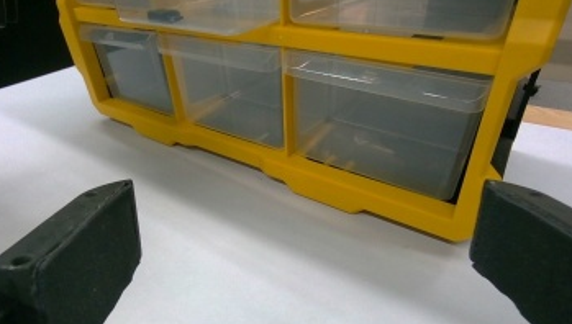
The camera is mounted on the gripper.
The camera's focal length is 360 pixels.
What is the depth value of pixel column 404, row 35, in centimeters? Leave out the unit.
18.7
From this vantage point, how far off is pixel column 451, row 28, in centimeters? Leave out the unit.
17.4
Is the distance from the camera to pixel column 546, row 313 smaller than the distance from the camera to pixel column 320, row 18?
Yes.
From this vantage point, how far off is pixel column 472, row 169, in centimeters? Leave out the unit.
19.1
